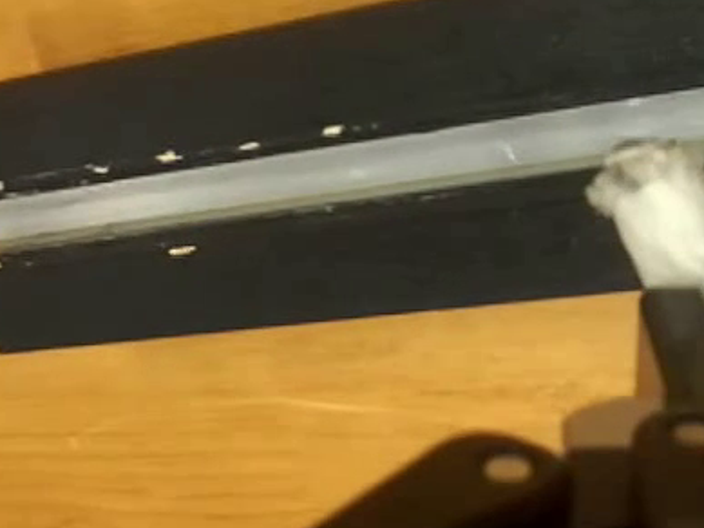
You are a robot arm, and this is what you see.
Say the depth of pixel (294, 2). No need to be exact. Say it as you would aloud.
Thirty-five centimetres.
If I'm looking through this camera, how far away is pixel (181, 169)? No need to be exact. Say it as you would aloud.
Thirty-one centimetres.
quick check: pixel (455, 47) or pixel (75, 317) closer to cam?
Pixel (455, 47).
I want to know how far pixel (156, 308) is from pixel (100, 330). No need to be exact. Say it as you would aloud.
Two centimetres.
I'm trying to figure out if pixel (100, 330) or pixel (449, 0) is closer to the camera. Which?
Pixel (449, 0).
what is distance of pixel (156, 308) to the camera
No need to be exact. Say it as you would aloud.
Thirty-three centimetres.
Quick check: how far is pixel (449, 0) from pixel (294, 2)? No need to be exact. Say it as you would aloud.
Nine centimetres.
